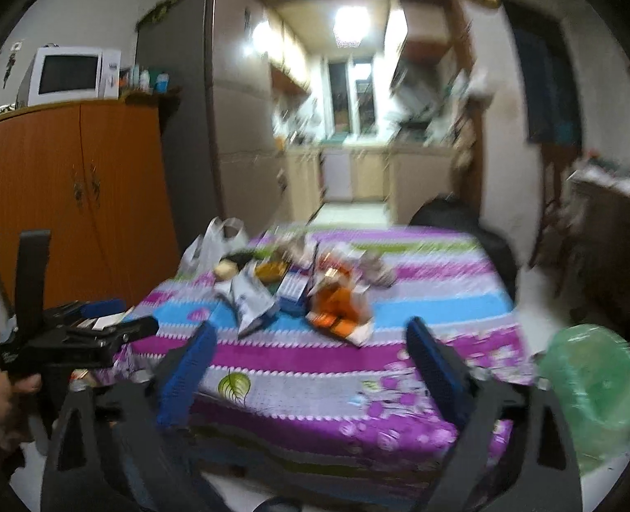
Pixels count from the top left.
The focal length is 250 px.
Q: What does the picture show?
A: A table with a striped, patterned cloth holds a pile of packets and bags in a home, with a kitchen behind it and gripper parts in the foreground.
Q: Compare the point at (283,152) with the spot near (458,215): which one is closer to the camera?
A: The spot near (458,215)
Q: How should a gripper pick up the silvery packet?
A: Pinch it gently by an edge.
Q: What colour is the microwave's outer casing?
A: White.
